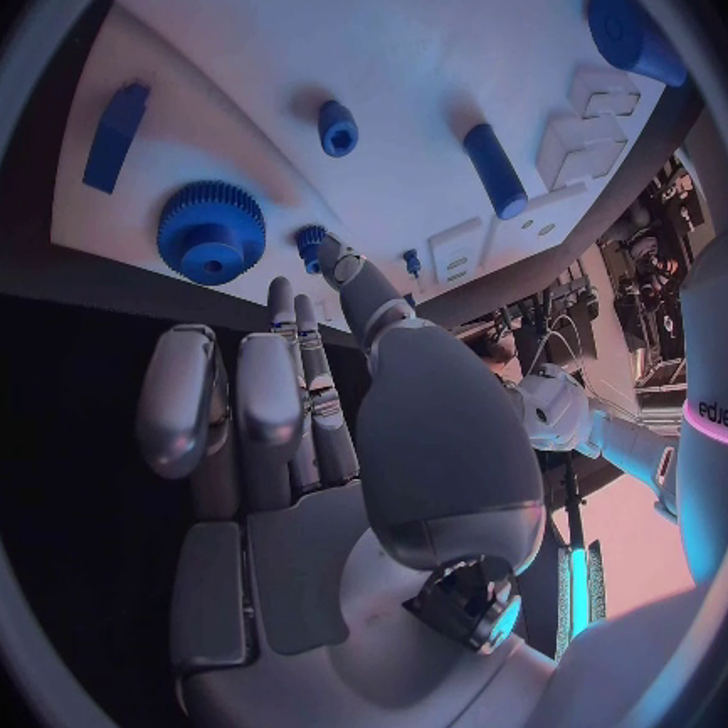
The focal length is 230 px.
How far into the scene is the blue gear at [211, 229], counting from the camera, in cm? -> 8.6 centimetres
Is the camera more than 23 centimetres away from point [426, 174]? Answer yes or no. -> No
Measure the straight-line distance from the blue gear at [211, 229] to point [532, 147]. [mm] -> 191 millimetres
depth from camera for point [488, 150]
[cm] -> 7.5 centimetres
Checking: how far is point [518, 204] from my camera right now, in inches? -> 3.0 inches
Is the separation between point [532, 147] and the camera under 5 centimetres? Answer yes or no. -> No
